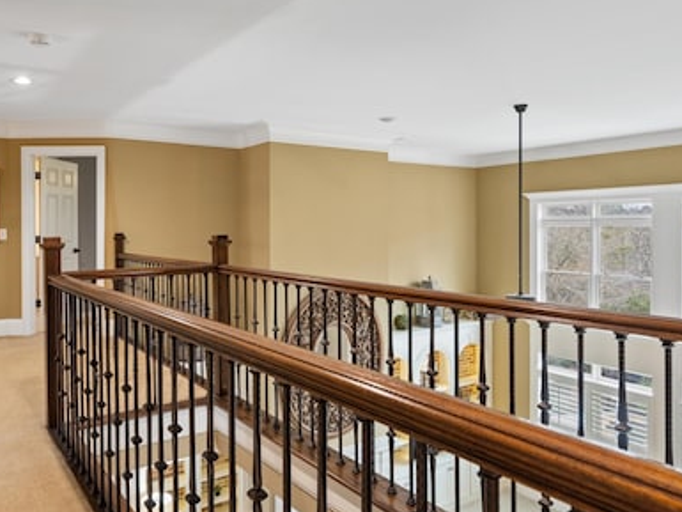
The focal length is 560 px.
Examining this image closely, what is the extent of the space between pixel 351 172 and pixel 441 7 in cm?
414

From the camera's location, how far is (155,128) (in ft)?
20.1

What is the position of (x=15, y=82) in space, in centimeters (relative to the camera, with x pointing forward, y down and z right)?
(418, -137, -257)

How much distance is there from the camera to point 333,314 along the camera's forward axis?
6.60 meters

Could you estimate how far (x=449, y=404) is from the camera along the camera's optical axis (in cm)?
84

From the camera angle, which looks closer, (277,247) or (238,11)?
(238,11)

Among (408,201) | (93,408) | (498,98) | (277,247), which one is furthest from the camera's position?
(408,201)

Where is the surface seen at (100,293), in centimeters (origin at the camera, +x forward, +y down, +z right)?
(217, 14, -95)

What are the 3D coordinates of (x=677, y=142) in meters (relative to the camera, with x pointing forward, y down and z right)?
(6.69, -1.33, 3.86)

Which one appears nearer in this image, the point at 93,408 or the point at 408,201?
the point at 93,408

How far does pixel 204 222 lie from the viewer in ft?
21.6

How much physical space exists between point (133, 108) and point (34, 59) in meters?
1.69

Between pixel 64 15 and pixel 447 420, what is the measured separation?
306 centimetres

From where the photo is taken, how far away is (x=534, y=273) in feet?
27.7

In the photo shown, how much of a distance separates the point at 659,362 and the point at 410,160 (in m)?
3.96

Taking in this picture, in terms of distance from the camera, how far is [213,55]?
146 inches

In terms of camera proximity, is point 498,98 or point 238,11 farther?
point 498,98

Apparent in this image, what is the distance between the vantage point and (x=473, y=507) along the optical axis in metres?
8.42

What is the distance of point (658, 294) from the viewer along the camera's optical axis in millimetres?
7064

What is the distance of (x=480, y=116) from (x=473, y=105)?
1.80ft

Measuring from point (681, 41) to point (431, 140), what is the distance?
4.12m

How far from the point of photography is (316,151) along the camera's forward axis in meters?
6.65

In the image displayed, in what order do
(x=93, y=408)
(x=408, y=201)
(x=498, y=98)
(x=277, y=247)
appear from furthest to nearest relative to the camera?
(x=408, y=201) > (x=277, y=247) > (x=498, y=98) > (x=93, y=408)
